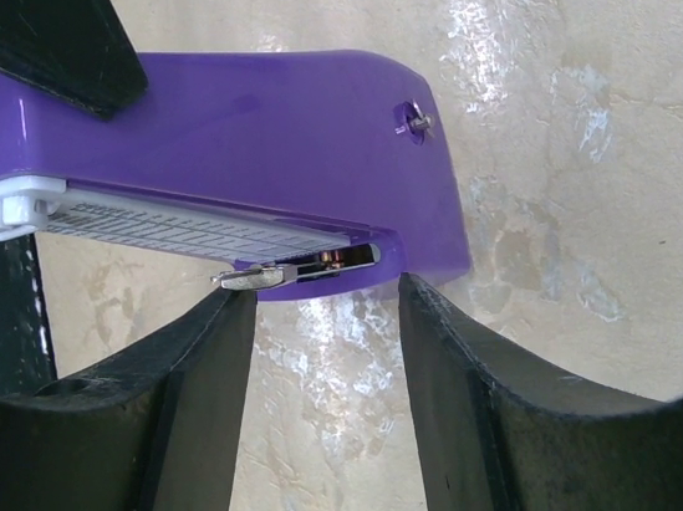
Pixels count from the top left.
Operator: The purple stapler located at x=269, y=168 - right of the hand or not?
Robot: no
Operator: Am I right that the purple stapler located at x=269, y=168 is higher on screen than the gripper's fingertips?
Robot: yes
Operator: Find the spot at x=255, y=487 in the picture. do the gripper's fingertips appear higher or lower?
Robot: higher
